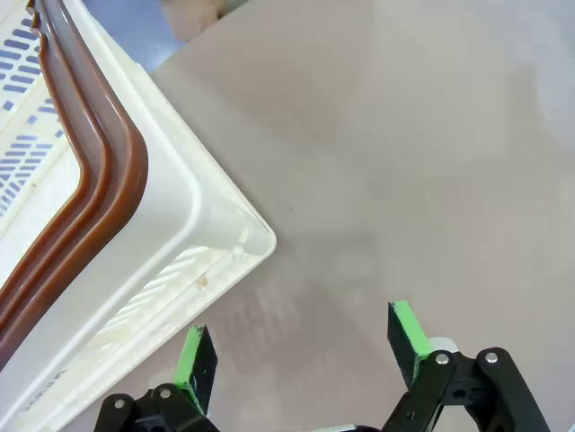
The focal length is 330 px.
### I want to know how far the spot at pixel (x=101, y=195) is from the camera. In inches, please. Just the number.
2.7

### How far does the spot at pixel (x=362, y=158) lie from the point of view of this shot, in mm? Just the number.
268

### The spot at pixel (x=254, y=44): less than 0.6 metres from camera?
Yes.

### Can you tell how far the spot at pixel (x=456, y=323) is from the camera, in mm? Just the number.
238

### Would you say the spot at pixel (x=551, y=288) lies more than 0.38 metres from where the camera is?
No.

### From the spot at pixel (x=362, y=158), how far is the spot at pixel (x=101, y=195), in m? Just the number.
0.231

